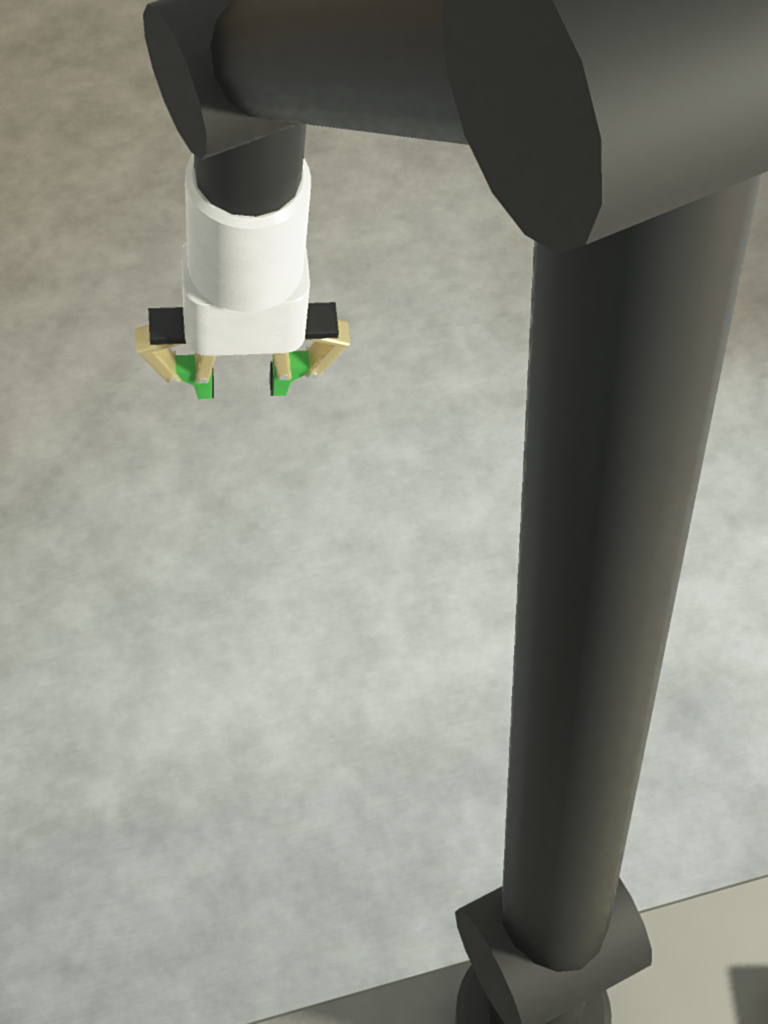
Which of the two, the surface at column 578, row 196 or the surface at column 434, row 295, is further from the camera?
The surface at column 434, row 295.

How far into the scene is the surface at column 163, row 151, counting from the camera, in centimetres? A rough figure will do. Write numbers in words.
Two hundred twenty-five centimetres.

Is the distance from the camera to the surface at column 455, row 1021 greater than the distance to the surface at column 522, row 355? (yes/no)
No.

Is the gap between the camera and the surface at column 62, row 108 smaller than 110 centimetres? (yes/no)
No.

Looking at this photo, what's the depth of the surface at column 505, row 468, in centimetres? A rough figure will do. Write numbers in words.
One hundred ninety-two centimetres.

Distance between the surface at column 522, row 355 and the surface at column 455, row 1021 please
Report lengths in centimetres. A rough figure will do. Write numbers in words.
One hundred thirty-five centimetres.

Can you estimate how far the surface at column 434, row 295 is from the surface at column 163, row 151, in centimetres? A rough figure will do. Write numbers in words.
Fifty centimetres.

